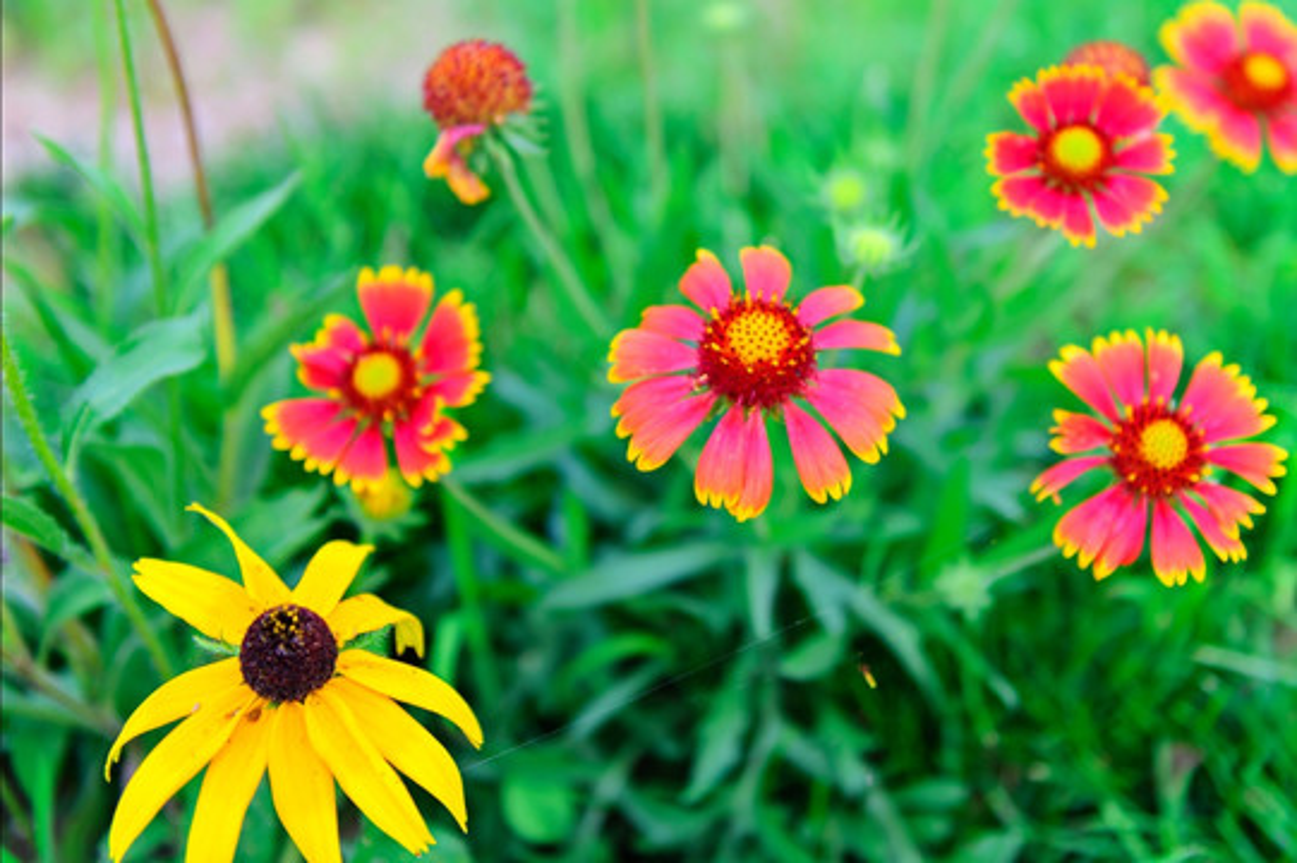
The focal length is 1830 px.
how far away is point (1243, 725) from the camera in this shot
497 mm
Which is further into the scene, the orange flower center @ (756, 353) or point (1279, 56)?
point (1279, 56)
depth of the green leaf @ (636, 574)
485 mm
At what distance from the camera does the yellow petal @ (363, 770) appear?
351 mm
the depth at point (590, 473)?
524 mm
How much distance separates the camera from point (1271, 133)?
469 mm
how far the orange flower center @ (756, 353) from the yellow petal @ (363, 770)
115 mm
